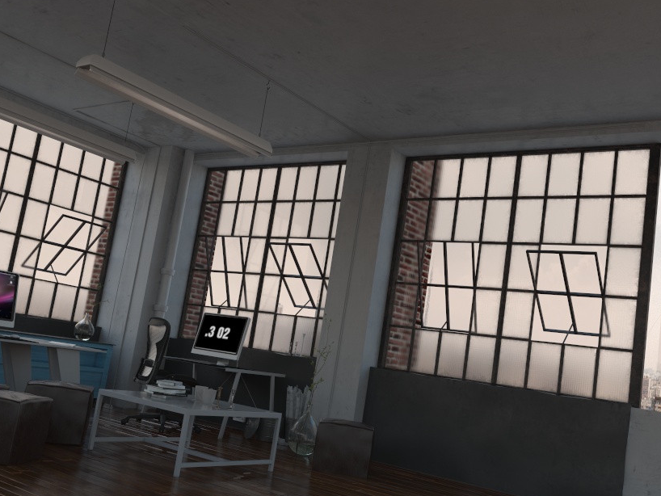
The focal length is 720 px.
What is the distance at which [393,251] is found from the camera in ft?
24.8

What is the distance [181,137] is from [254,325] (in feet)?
7.93

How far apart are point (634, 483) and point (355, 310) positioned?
301 cm

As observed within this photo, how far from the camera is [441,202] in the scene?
736cm

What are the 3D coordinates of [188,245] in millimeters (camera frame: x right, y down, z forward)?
(-1831, -36, 9298)

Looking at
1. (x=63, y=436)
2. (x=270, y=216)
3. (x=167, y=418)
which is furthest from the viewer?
(x=270, y=216)

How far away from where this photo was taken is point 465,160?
7.30 metres

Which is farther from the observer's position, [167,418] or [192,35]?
[167,418]

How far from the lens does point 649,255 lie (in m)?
6.02

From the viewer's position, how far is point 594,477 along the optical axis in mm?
5770

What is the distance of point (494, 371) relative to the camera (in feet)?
21.7

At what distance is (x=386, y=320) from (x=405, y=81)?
258cm

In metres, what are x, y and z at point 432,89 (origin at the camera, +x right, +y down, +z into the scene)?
(0.86, -1.33, 6.02)

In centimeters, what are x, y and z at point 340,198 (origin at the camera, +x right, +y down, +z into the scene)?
(12, -56, 815)

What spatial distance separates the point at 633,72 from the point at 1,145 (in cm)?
663

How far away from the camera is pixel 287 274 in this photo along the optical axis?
8354 millimetres

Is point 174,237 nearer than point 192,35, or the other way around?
point 192,35

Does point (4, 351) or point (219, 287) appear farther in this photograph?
point (219, 287)

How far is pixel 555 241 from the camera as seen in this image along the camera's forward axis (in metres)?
6.56

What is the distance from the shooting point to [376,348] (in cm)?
734

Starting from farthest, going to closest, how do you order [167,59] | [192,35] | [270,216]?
1. [270,216]
2. [167,59]
3. [192,35]

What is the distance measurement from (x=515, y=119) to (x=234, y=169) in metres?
4.05

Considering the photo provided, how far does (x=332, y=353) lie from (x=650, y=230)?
3.25m
